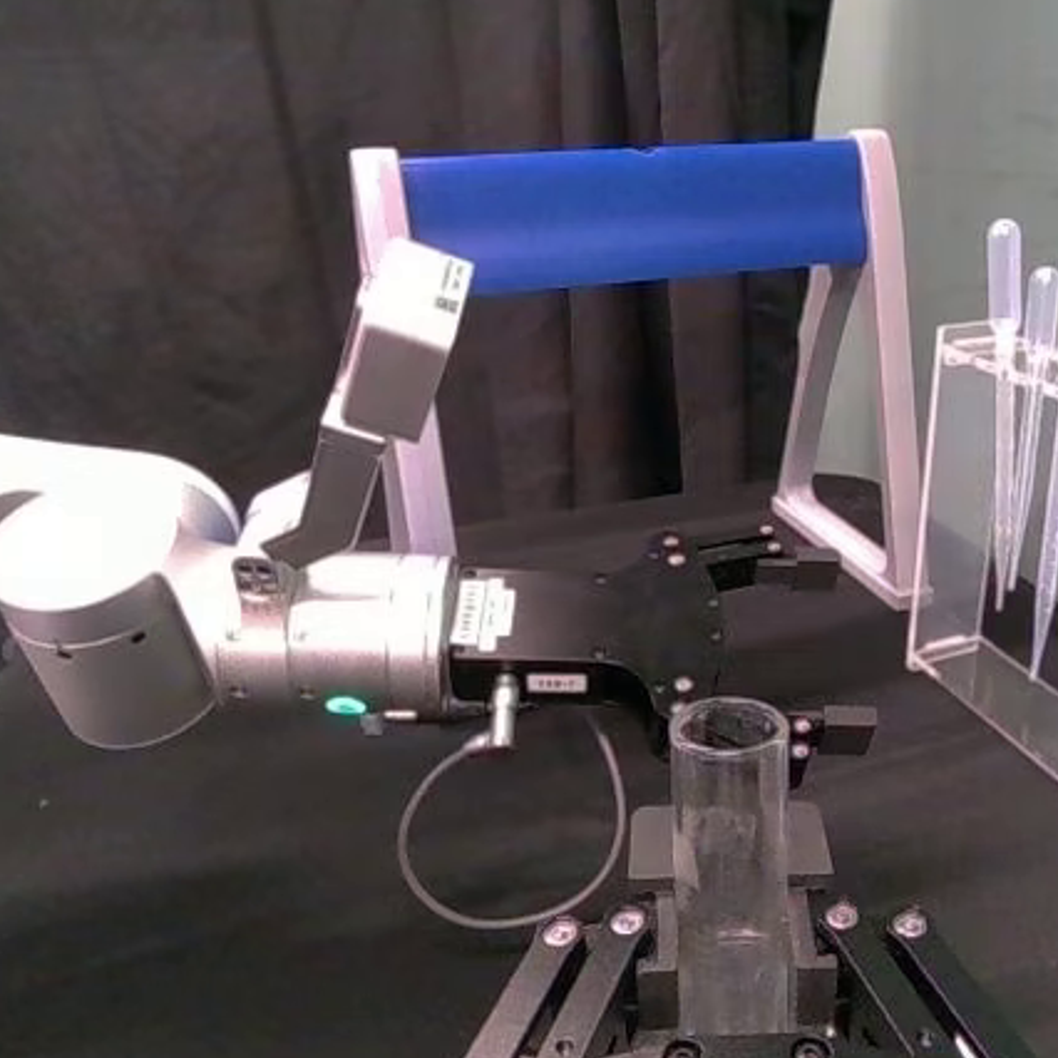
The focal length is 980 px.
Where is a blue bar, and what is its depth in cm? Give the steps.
Location: (555, 217)
Opposite edges: (631, 150), (637, 279)
Apparent size = √((637 - 631)² + (279 - 150)²) = 129 px
True size ≈ 6.9 cm
Depth = focal length × true size / apparent size = 980 × 6.9 / 129 = 52.4 cm
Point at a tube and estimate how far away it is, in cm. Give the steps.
Location: (726, 788)
Opposite edges: (677, 867), (786, 866)
Apparent size = √((786 - 677)² + (867 - 866)²) = 109 px
True size ≈ 1.6 cm
Depth = focal length × true size / apparent size = 980 × 1.6 / 109 = 14.4 cm
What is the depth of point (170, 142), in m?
1.09
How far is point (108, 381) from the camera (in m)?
1.17
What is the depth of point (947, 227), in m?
1.18
